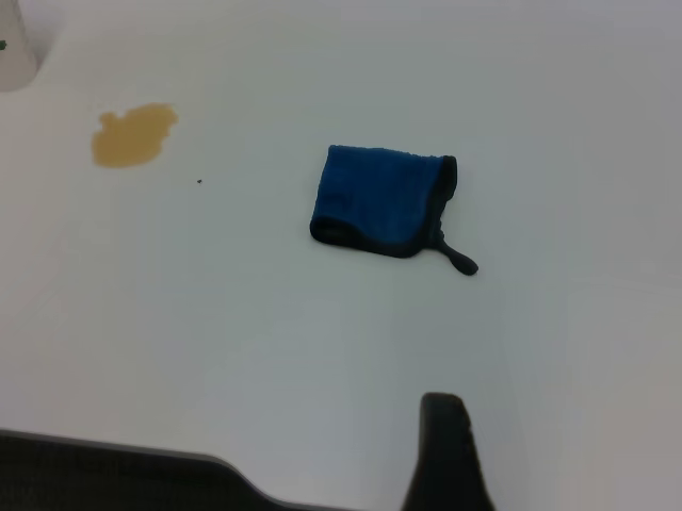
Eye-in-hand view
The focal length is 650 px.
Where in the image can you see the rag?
[384, 202]
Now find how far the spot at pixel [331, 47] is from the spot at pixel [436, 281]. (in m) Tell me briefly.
About 0.296 meters apart.
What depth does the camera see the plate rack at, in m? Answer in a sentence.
I can't see the plate rack here.
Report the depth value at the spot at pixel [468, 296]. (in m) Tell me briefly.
Looks like 0.524 meters.
